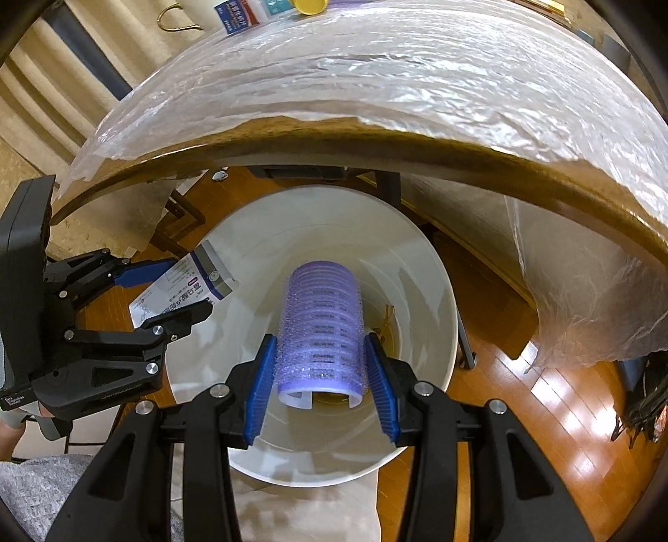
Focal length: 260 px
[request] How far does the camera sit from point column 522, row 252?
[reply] 43.3 cm.
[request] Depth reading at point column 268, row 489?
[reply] I'd say 22.7 cm.
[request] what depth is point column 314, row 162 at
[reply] Its depth is about 6.9 cm.
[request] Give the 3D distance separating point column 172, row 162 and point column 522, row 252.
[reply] About 61.4 cm apart.
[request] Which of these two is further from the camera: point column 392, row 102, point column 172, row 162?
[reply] Point column 172, row 162 is more distant.
